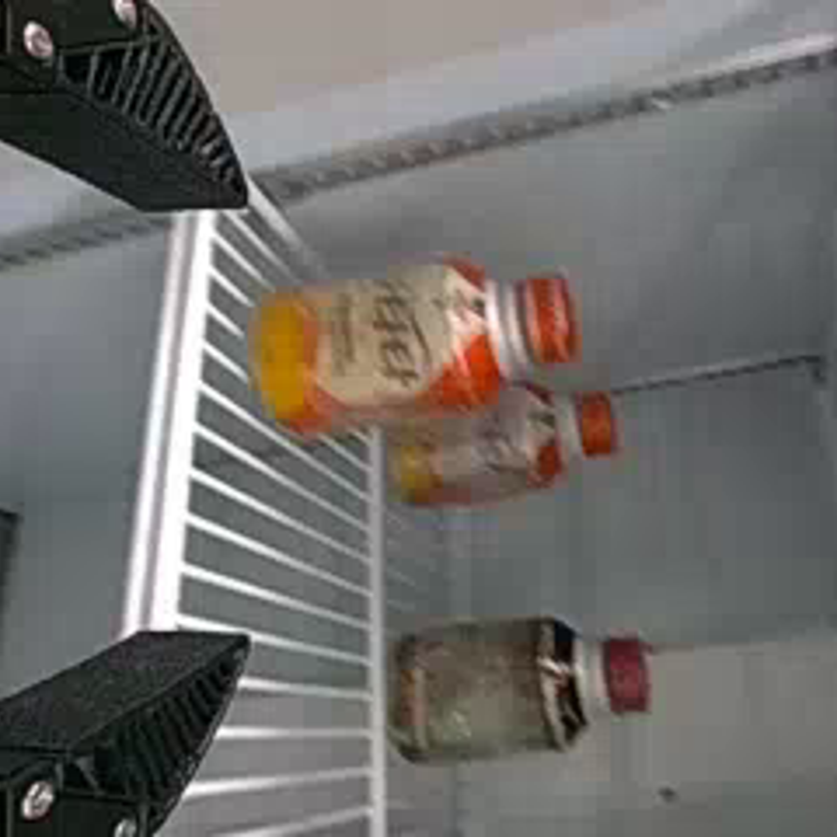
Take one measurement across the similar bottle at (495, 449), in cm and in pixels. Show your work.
Actual size ≈ 12.7 cm
Edges: (399, 485), (612, 406)
Size in the image = √((612 - 399)² + (485 - 406)²) = 227 px
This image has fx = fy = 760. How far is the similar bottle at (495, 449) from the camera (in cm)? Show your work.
Distance from the camera = focal length · actual size / size in the image = 760 · 12.7 / 227 = 42.5 cm
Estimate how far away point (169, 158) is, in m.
0.153
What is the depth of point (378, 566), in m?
0.394
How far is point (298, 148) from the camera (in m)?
0.326
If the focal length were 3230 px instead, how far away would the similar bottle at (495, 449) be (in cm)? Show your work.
Distance from the camera = focal length · actual size / size in the image = 3230 · 12.7 / 227 = 180.7 cm
